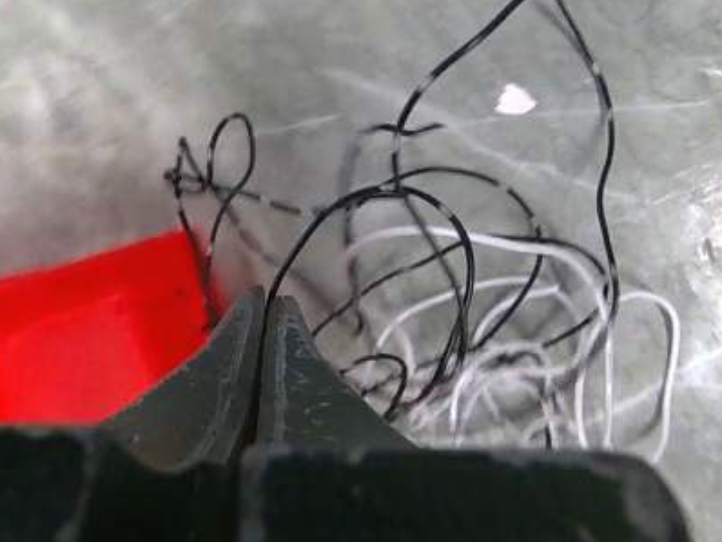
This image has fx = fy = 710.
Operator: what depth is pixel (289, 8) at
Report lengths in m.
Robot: The depth is 0.202 metres.
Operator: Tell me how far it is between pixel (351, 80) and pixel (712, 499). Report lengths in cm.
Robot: Best guess: 15.3 centimetres.
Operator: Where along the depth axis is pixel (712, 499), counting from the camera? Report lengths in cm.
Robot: 20.6 centimetres.
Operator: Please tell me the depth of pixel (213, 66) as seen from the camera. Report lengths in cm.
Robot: Approximately 20.9 centimetres.
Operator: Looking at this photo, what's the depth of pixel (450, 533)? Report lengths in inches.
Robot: It's about 1.3 inches away.
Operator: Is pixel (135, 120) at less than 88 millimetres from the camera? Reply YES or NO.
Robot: NO
